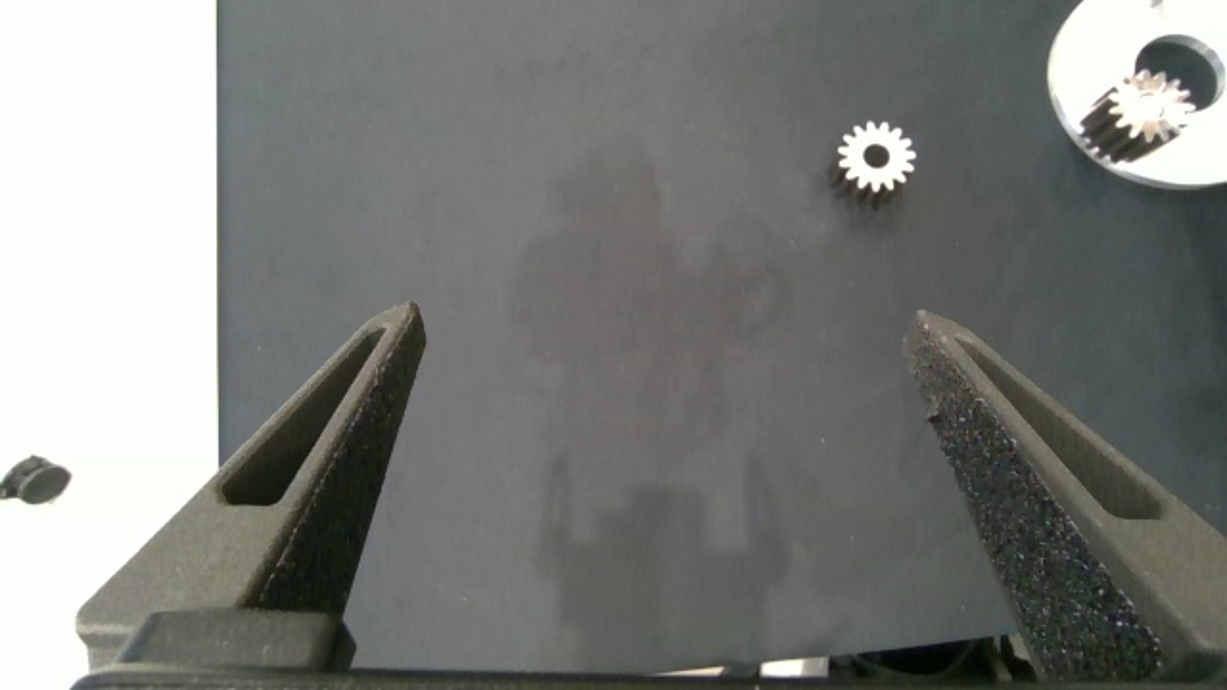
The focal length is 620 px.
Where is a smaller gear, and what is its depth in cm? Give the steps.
Position in the image: (875, 160)
Edges: (844, 189), (902, 131)
Size in pixels = sqrt((902 - 844)^2 + (189 - 131)^2) = 82 px
True size: about 4.5 cm
Depth = focal length * true size / size in pixels = 620 * 4.5 / 82 = 34.0 cm
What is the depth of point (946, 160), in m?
0.368
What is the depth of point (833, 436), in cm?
34.4
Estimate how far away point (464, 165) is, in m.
0.388
